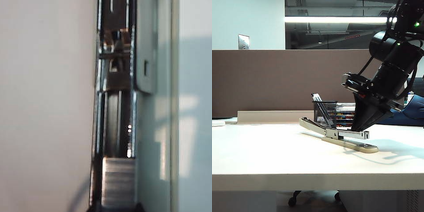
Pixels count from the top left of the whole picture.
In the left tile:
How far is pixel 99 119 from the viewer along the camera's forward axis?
0.356ft

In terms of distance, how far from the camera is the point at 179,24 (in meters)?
0.126

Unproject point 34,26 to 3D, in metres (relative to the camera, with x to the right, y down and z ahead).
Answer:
(-0.038, -0.043, 0.160)

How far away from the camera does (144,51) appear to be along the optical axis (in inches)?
4.34

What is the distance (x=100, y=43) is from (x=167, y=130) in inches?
1.88

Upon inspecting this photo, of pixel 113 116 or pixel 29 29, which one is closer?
pixel 113 116

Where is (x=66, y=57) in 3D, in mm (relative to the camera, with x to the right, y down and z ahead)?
(-20, -25, 151)

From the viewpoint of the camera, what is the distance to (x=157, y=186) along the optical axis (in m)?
0.124

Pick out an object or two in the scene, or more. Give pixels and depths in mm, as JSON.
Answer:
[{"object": "rail channel", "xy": [117, 112], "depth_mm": 106}]

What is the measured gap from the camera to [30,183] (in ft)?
0.520

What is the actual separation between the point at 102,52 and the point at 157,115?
38 mm

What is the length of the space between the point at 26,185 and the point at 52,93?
51 millimetres

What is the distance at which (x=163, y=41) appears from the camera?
4.88 inches

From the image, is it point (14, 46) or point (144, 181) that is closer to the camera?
point (144, 181)

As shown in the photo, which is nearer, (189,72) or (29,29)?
(189,72)

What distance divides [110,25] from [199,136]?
0.061 meters

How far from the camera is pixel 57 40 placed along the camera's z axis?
0.505ft

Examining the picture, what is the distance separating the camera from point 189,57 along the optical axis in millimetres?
125
